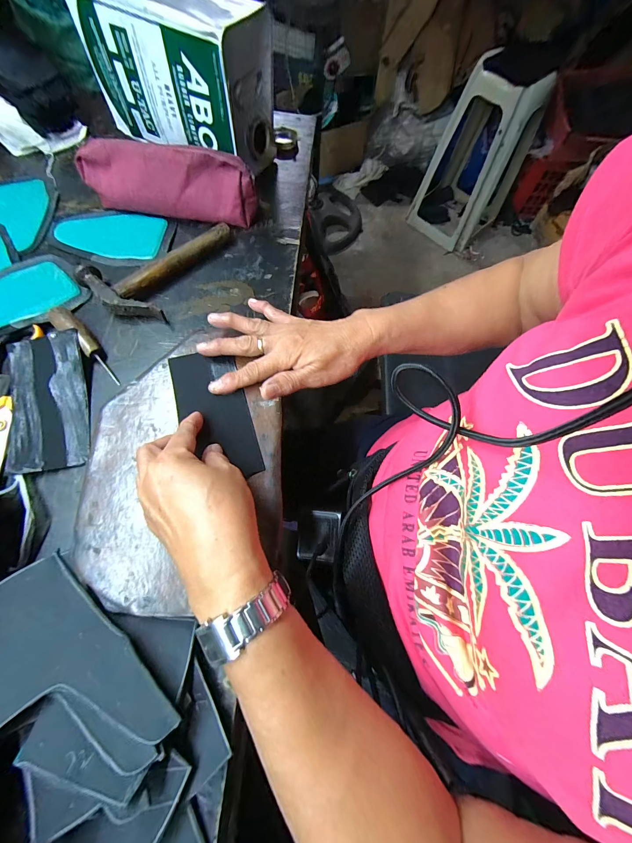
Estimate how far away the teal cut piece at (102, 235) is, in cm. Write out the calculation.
Edges: (52, 233), (163, 242)
True size ≈ 15.1 cm
Size in pixels = sqrt((163 - 52)^2 + (242 - 233)^2) = 111 px
Focal length ≈ 300 px
Distance from the camera = focal length * true size / size in pixels = 300 * 15.1 / 111 = 40.8 cm
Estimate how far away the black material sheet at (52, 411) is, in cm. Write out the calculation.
Edges: (49, 333), (47, 471)
True size ≈ 14.1 cm
Size in pixels = sqrt((49 - 47)^2 + (471 - 333)^2) = 138 px
Distance from the camera = focal length * true size / size in pixels = 300 * 14.1 / 138 = 30.7 cm
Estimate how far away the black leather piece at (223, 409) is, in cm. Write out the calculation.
Edges: (212, 358), (245, 478)
True size ≈ 12.4 cm
Size in pixels = sqrt((245 - 212)^2 + (478 - 358)^2) = 124 px
Distance from the camera = focal length * true size / size in pixels = 300 * 12.4 / 124 = 30.0 cm
